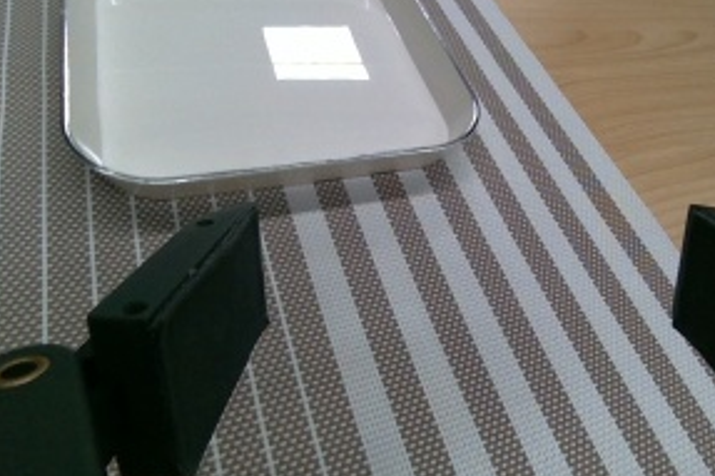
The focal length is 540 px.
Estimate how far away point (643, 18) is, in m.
0.350
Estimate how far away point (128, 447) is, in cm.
6.8
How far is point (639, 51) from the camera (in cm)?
32.2
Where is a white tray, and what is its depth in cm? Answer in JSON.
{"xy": [260, 71], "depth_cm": 23.1}
